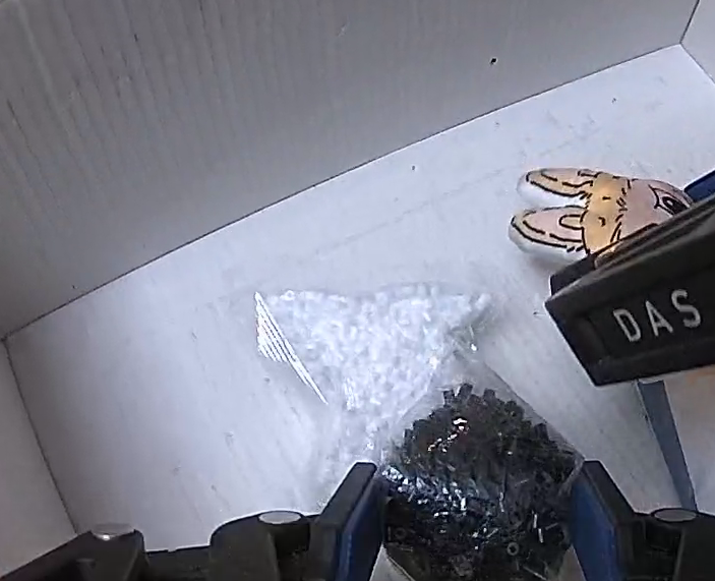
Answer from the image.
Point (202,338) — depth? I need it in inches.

Close to 8.8 inches.

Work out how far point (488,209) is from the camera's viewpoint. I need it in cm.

24.0 centimetres.

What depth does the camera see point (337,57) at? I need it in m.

Estimated at 0.205 metres.

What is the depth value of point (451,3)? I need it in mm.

Point (451,3) sits about 208 millimetres away.

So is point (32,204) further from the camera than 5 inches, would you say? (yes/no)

yes

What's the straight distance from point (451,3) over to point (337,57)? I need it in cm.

About 3.7 centimetres.

